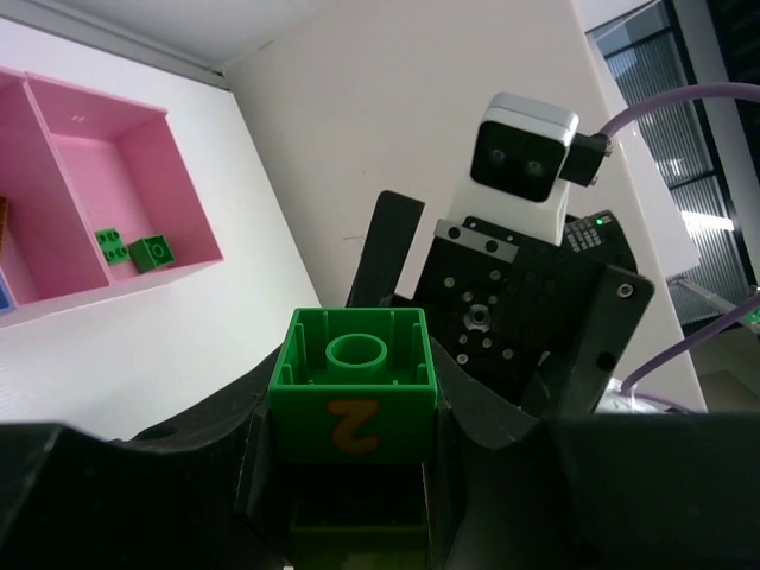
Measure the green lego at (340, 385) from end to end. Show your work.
Real size ≈ 3.4 cm
Edge pixels: (270, 385), (436, 385)
Size in pixels = 436 - 270 = 166 px
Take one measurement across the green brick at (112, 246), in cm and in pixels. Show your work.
Real size ≈ 3.1 cm
Edge pixels: (104, 230), (120, 262)
Size in pixels = sqrt((120 - 104)^2 + (262 - 230)^2) = 36 px
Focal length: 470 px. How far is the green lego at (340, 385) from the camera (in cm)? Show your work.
Depth = focal length * real size / size in pixels = 470 * 3.4 / 166 = 9.6 cm
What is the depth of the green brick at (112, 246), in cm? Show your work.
Depth = focal length * real size / size in pixels = 470 * 3.1 / 36 = 40.5 cm
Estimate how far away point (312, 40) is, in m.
0.799
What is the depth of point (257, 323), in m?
0.633
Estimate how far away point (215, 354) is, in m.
0.533
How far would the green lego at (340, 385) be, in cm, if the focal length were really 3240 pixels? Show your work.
Depth = focal length * real size / size in pixels = 3240 * 3.4 / 166 = 66.4 cm
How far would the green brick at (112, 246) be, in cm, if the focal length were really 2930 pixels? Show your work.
Depth = focal length * real size / size in pixels = 2930 * 3.1 / 36 = 252.3 cm
